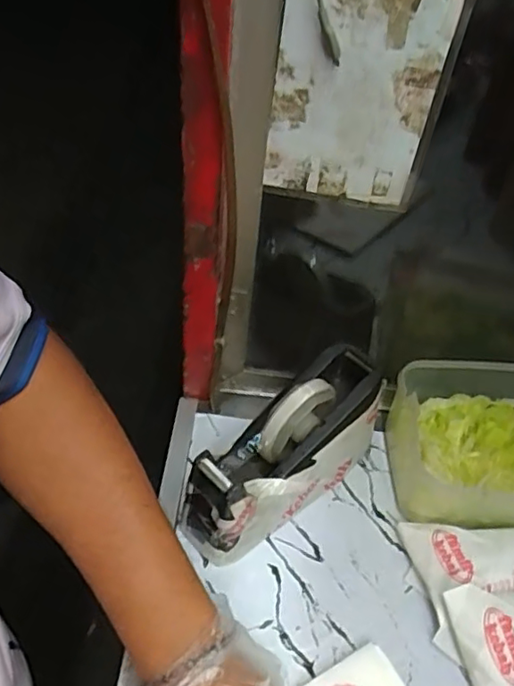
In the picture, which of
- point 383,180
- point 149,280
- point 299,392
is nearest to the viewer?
point 383,180

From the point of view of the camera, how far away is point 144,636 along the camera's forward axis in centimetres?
37.4

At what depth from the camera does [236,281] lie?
1.659ft

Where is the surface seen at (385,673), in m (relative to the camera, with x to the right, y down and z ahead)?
(0.096, 0.247, 0.437)

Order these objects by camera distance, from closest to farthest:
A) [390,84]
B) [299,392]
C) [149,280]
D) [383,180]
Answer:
[390,84] → [383,180] → [299,392] → [149,280]

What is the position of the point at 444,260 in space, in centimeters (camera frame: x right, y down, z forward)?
(23.3, -10.3, 72.1)

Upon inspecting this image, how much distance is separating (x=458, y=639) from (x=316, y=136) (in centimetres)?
38.5

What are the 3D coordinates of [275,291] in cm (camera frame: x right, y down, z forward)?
(1.9, -5.4, 61.0)

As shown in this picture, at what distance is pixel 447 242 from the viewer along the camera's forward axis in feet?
2.457

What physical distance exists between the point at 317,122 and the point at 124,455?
26.3cm

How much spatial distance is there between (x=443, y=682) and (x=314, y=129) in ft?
1.367

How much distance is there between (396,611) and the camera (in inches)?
18.67

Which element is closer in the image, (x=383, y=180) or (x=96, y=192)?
(x=383, y=180)

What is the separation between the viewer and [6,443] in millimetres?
388

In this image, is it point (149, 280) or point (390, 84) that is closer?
point (390, 84)

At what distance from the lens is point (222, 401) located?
0.610 m

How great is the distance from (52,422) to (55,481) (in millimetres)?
39

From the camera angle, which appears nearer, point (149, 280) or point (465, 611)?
point (465, 611)

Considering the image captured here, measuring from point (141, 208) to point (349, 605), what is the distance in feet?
1.219

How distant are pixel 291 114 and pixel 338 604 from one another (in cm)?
37.9

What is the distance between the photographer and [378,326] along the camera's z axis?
2.227 ft

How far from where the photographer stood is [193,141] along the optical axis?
0.397 m

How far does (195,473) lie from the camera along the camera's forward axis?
0.447 m
